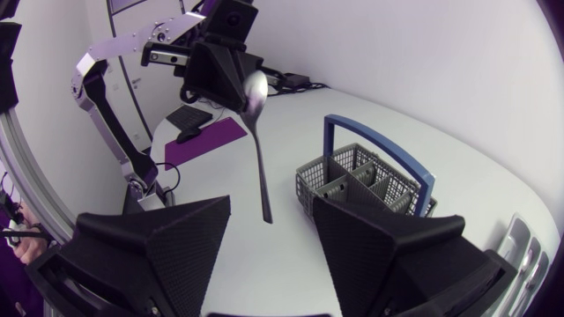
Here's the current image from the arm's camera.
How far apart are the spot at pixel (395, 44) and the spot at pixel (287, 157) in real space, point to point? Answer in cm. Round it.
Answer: Approximately 60 cm.
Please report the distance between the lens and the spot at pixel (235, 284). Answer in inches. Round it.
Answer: Approximately 12 in.
